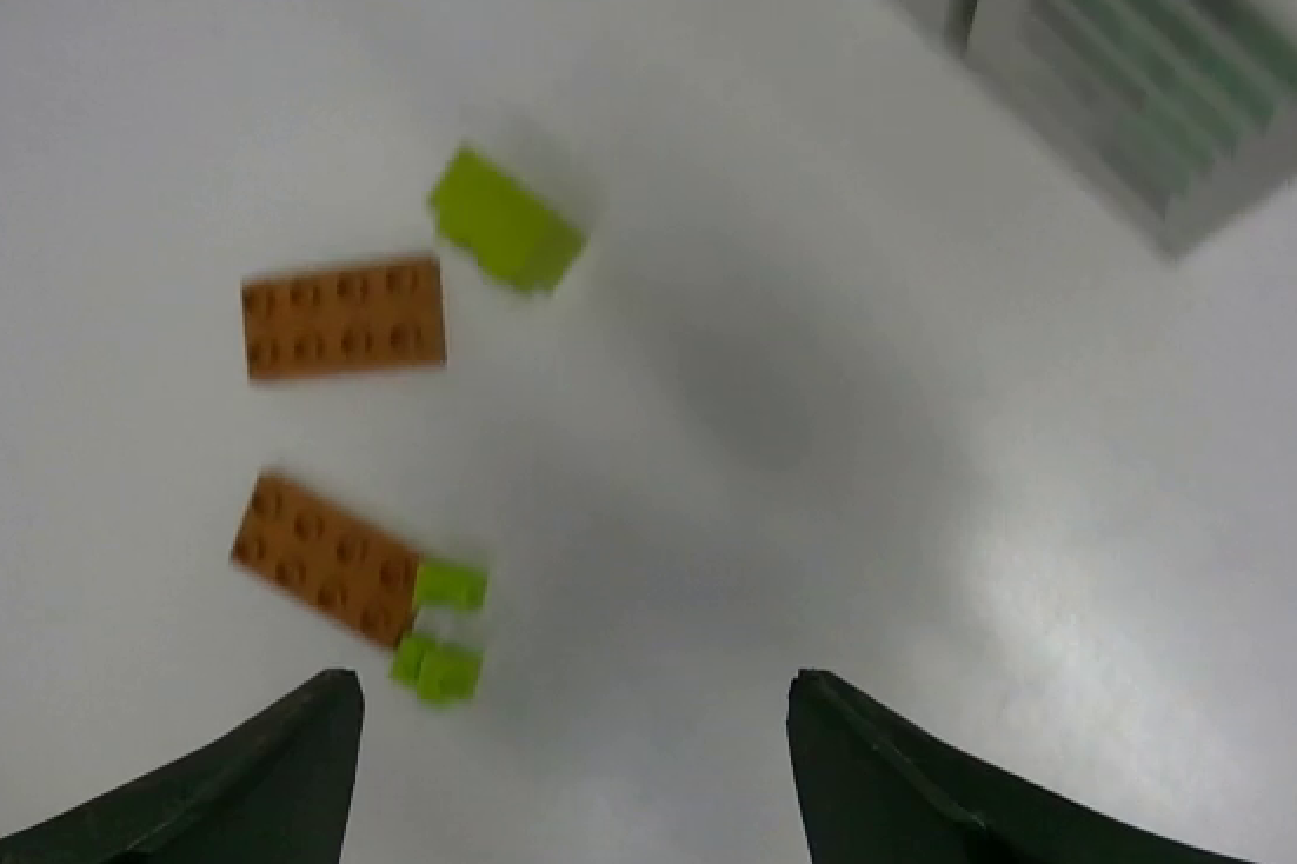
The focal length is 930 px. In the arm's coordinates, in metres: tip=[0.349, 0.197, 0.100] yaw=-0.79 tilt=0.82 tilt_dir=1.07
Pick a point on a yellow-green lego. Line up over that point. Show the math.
Yellow-green lego: pixel (521, 243)
Where the gripper would land: (698, 606)
Gap right in the picture ≈ -0.039 m
Gap up in the picture ≈ 0.095 m
Picture right, in the arm's axes = (cos(yaw), sin(yaw)) = (cos(-0.79), sin(-0.79)) = (0.704, -0.710)
Picture up, in the arm's axes = (-sin(yaw), cos(yaw)) = (0.710, 0.704)
Move = gap right × picture right + gap up × picture up = -0.039 × (0.704, -0.710) + 0.095 × (0.710, 0.704) = (0.040, 0.095) m
Goal = tip + move = (0.349, 0.197) + (0.040, 0.095) = (0.389, 0.292) m
Length of the move = √(0.040² + 0.095²) = 0.103 m
Lined up before moving (within 0.02 m)? 0.103 ≥ 0.02, so no
